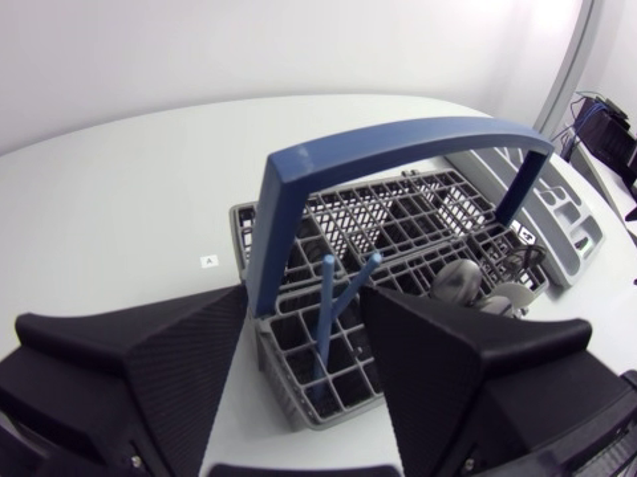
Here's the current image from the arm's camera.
Between the point at (358, 402) and the point at (195, 158), the one that comes first in depth is the point at (358, 402).
Of the point at (84, 207) and the point at (489, 145), the one sitting further away is the point at (84, 207).
The image puts the point at (539, 118) at a depth of 71 cm.
